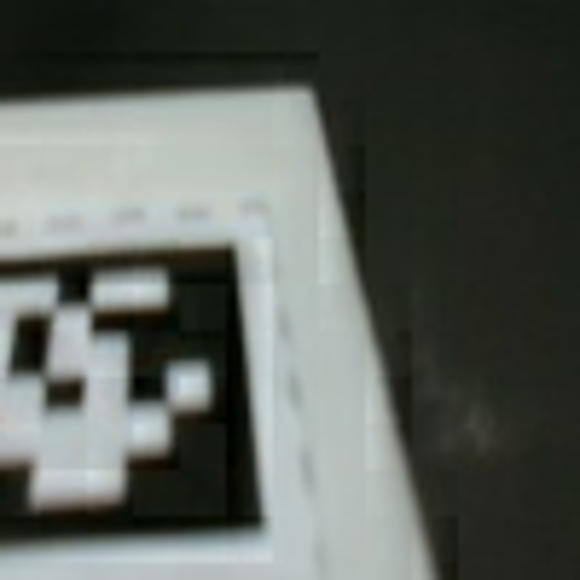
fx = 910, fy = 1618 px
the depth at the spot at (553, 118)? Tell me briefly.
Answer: The depth is 144 mm.
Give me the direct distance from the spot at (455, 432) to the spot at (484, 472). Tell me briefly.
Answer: The distance is about 7 mm.
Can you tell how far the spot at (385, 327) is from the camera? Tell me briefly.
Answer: Its depth is about 149 mm.
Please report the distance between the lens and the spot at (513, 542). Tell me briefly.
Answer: The camera is 163 mm from the spot at (513, 542).
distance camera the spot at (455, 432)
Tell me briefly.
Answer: It's roughly 155 mm from the lens.
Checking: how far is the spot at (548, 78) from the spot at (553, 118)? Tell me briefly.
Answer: Around 4 mm.
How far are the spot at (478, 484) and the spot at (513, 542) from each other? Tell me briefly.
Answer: It comes to 9 mm.
